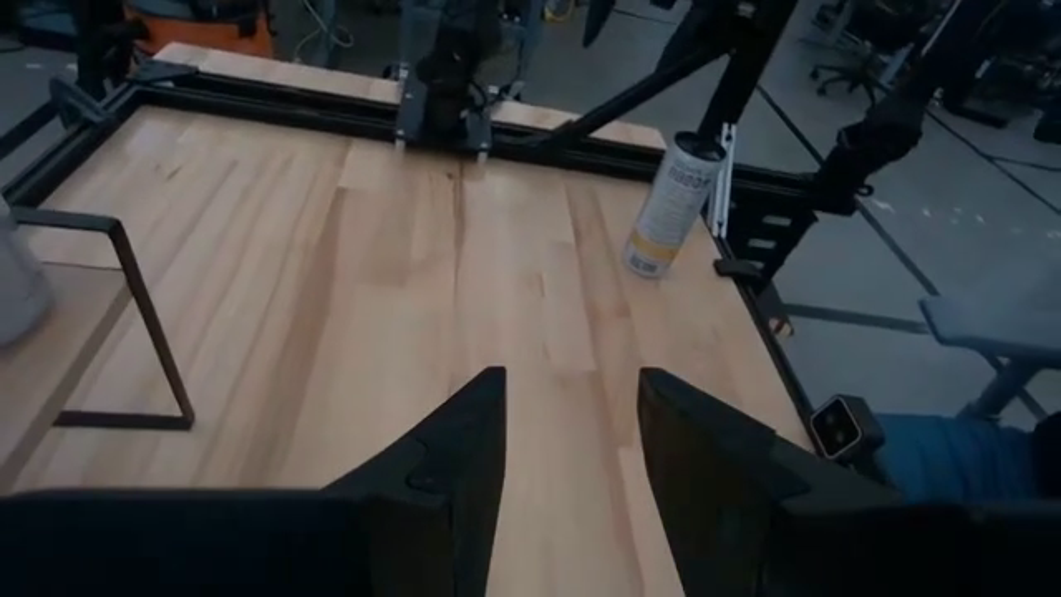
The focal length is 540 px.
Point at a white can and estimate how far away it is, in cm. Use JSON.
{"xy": [693, 156], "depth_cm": 52.2}
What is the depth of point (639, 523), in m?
0.405
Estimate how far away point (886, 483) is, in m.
0.439
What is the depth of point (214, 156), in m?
0.603
